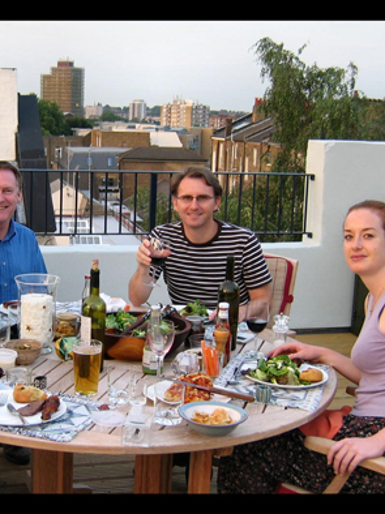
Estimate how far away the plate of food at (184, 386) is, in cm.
198.2
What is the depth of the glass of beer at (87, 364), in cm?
199.9
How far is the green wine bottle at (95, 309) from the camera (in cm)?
220.3
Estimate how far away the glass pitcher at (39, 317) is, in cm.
240.4
